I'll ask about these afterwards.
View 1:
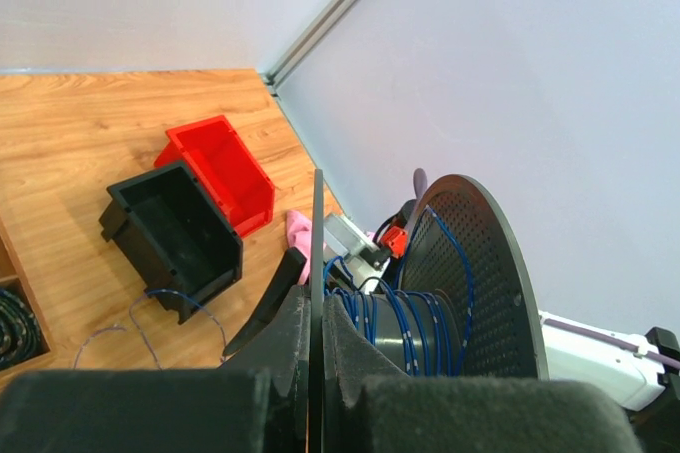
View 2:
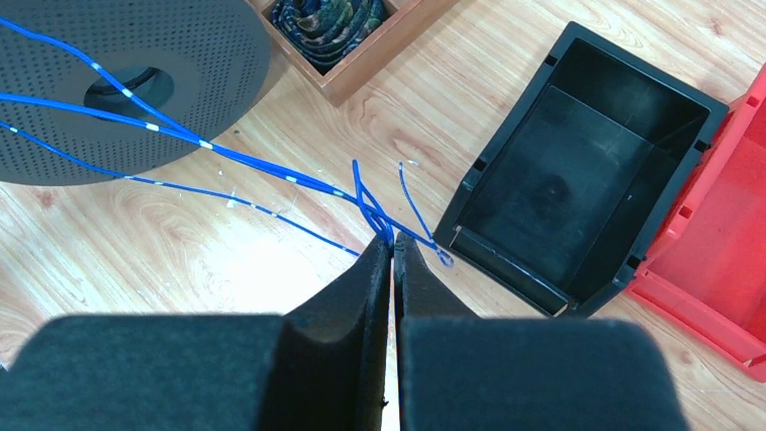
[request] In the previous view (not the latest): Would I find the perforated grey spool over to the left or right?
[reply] right
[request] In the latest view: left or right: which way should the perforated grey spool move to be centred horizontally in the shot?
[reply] right
